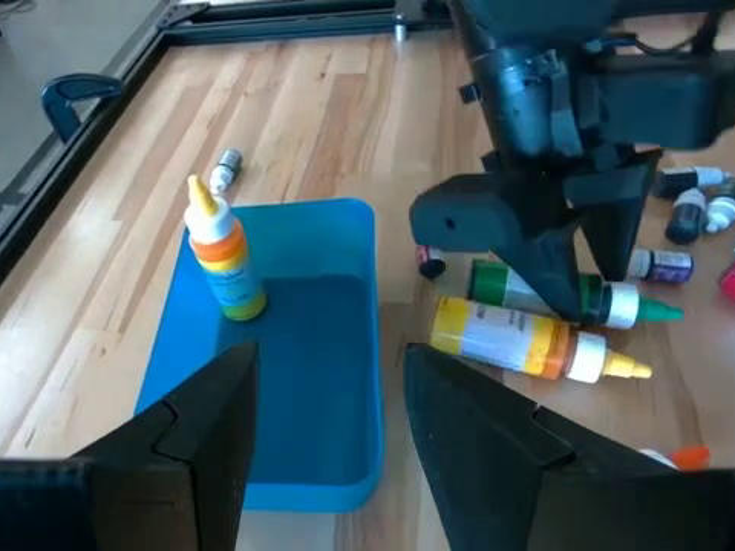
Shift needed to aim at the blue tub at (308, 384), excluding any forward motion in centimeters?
Correction is 0.3 centimetres left and 11.6 centimetres down.

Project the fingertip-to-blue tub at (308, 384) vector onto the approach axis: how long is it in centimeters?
Approx. 17.9 centimetres.

